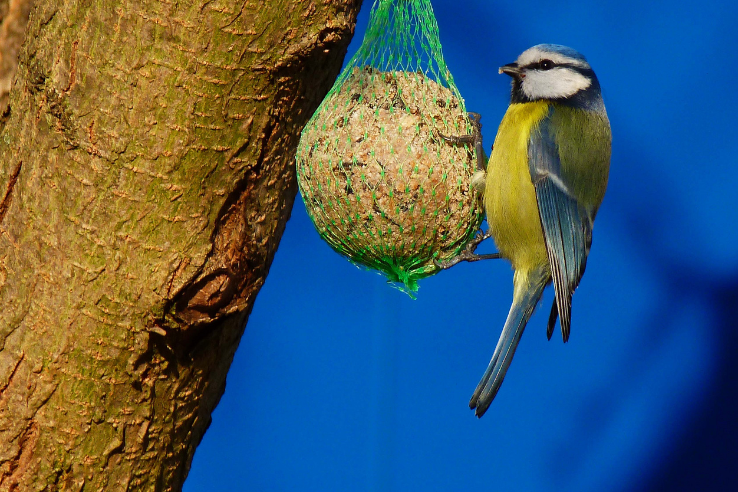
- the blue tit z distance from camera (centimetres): 42.6
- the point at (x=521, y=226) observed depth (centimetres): 42.5
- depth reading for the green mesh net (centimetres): 38.1
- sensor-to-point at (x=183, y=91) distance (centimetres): 32.8
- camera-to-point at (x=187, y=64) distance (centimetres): 32.7
